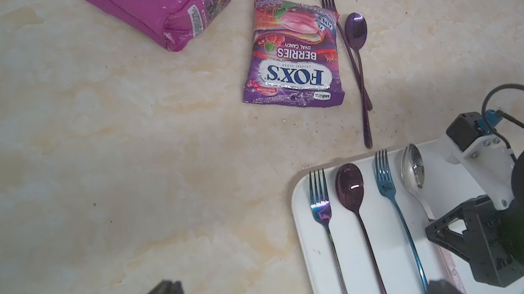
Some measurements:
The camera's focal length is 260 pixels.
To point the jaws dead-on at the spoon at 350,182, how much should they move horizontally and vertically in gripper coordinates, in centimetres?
right 6.7 / down 9.4
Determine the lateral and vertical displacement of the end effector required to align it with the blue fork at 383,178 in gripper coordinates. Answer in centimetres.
right 11.6 / down 10.7
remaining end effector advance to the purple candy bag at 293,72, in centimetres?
26.2
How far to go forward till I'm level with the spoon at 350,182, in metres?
0.183
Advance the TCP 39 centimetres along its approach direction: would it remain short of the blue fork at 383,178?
no
